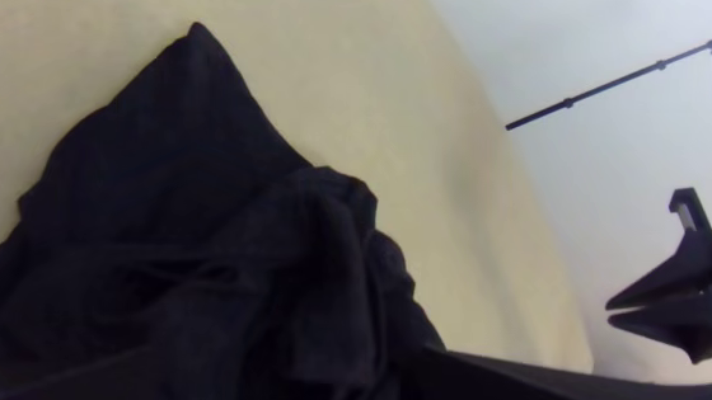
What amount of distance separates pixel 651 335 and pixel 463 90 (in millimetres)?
381

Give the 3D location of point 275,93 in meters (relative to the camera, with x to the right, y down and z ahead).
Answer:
(-0.052, -0.072, 0.283)

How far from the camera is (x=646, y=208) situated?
1.519 m

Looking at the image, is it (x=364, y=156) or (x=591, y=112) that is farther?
(x=591, y=112)

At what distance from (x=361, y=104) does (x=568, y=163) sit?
5.161ft

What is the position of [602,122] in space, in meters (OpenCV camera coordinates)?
(0.979, -0.324, 1.524)

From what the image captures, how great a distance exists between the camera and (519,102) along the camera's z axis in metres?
1.706

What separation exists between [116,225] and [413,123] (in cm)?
29.8

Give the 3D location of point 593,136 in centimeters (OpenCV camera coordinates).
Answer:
(95.4, -27.2, 156.4)

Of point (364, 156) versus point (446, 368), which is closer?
point (446, 368)

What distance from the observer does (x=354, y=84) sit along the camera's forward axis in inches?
14.00

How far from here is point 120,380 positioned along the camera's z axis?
0.073 meters

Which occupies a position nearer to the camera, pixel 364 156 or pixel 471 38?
pixel 364 156

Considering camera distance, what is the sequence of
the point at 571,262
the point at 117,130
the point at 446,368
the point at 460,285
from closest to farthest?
the point at 446,368
the point at 117,130
the point at 460,285
the point at 571,262

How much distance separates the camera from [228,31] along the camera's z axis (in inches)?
10.70

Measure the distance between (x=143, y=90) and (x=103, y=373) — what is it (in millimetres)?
165

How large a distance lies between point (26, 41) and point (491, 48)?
176.2 cm

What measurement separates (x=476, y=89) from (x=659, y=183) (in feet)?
4.531

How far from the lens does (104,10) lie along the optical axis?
0.207 meters

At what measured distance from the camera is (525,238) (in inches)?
21.01

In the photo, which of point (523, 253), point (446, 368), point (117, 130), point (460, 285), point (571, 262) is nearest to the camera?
point (446, 368)

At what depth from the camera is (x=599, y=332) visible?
5.950 feet

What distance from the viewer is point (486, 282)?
1.365ft
